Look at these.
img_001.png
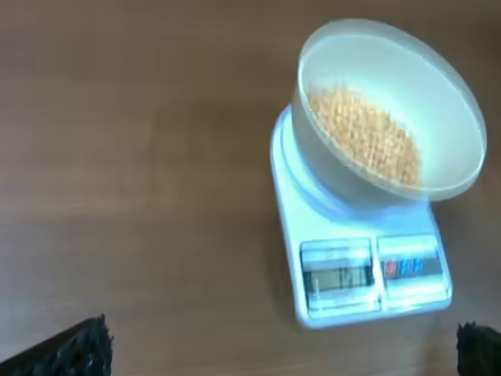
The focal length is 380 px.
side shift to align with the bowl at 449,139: 0.141 metres to the right
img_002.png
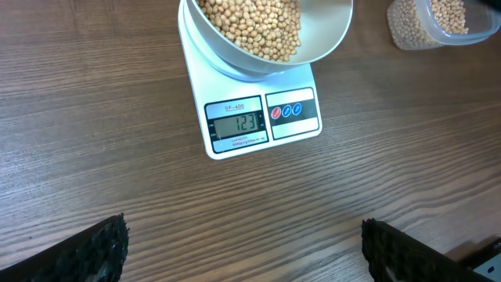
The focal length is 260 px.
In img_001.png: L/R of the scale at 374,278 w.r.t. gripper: Right
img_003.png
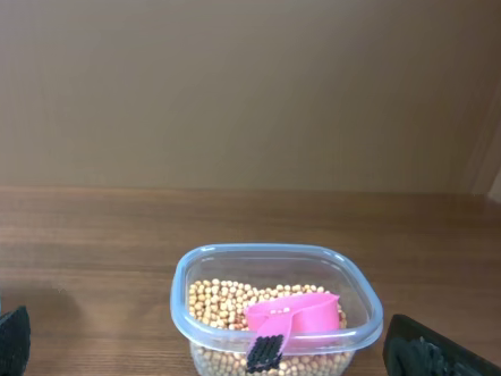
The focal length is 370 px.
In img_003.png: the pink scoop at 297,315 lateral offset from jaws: 0.063 metres to the right
